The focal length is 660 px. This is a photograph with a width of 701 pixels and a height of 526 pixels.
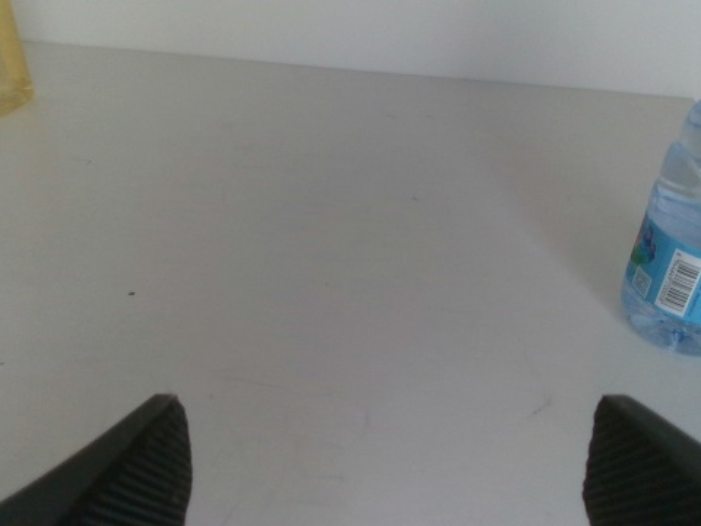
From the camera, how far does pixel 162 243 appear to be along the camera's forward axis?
1.301 feet

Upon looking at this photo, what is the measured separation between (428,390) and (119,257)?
0.642 ft

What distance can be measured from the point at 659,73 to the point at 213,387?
1.594ft

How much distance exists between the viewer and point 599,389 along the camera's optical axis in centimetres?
31.6

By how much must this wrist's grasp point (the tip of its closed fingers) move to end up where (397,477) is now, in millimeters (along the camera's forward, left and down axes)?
(156, -12, 57)

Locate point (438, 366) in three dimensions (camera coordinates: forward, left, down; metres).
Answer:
(0.324, -0.043, 0.051)

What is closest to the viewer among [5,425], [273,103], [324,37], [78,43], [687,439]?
[687,439]

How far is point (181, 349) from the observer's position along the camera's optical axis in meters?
0.328

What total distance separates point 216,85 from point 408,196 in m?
0.235

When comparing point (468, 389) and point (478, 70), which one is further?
point (478, 70)

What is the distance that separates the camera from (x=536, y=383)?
1.042 ft

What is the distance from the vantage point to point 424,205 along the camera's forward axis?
0.440 metres

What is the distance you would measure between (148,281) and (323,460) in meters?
0.153

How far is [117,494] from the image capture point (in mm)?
87

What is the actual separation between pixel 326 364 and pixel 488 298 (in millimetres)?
103

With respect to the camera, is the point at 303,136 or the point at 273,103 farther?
the point at 273,103

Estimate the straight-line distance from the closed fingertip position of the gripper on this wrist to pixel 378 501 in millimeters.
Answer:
160

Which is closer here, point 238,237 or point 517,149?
point 238,237

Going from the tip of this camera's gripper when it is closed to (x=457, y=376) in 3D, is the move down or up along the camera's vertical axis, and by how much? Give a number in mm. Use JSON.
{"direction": "down", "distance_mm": 23}

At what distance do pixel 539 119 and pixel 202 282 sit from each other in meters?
0.327

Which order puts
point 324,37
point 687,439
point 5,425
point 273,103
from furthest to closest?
1. point 324,37
2. point 273,103
3. point 5,425
4. point 687,439

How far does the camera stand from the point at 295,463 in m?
0.278

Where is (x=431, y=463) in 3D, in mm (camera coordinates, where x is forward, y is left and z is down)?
(280, -34, 85)

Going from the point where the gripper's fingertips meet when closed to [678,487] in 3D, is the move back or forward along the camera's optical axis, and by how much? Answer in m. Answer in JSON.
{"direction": "back", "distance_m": 0.030}

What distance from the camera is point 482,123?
1.774 ft

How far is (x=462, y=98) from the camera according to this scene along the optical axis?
0.579 m

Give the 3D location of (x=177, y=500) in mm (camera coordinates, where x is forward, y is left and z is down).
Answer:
(110, 29, 39)
